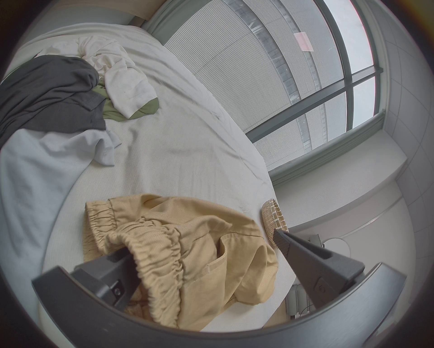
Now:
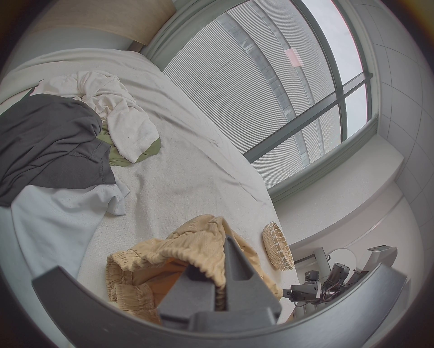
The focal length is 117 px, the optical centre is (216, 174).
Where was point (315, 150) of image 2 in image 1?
[319, 139]
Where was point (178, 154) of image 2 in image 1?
[177, 117]
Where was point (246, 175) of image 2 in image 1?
[247, 152]
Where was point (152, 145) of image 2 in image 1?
[149, 103]
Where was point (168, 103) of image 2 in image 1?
[168, 72]
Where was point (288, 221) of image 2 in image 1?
[286, 205]
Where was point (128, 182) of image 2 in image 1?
[121, 134]
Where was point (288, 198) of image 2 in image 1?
[288, 182]
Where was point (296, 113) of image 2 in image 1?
[302, 97]
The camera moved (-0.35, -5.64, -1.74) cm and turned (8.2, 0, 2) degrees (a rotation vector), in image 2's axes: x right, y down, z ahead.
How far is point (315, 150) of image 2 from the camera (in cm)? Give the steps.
Same point in image 1: (319, 139)
Lens distortion: too large to triangulate
Depth by eye ≈ 145.2 cm
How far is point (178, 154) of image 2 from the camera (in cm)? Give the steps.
Same point in image 1: (177, 117)
Lens distortion: too large to triangulate
Depth by eye ≈ 36.8 cm
